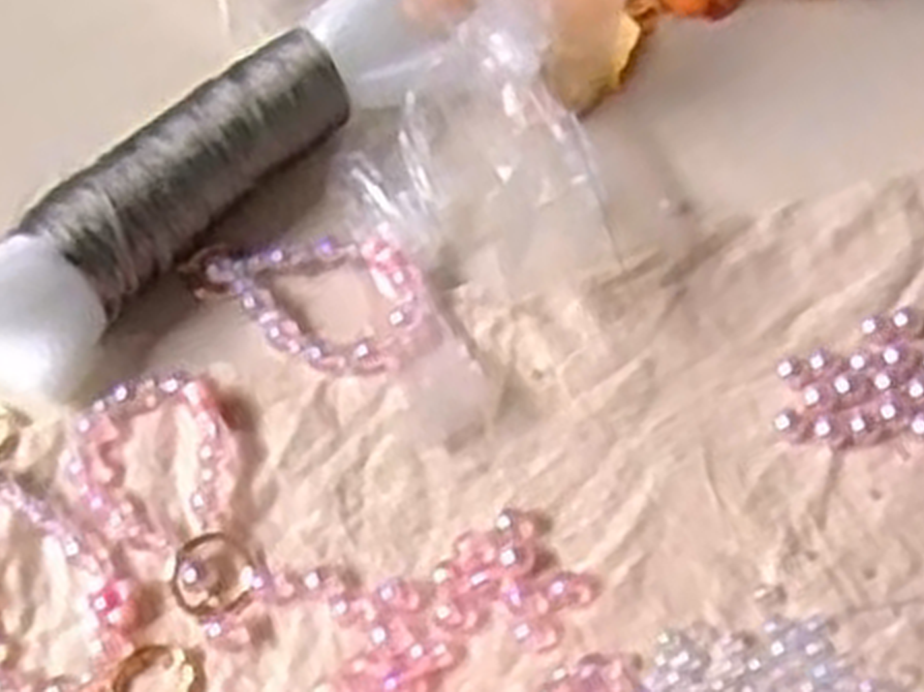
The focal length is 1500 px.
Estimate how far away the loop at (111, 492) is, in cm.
41.9
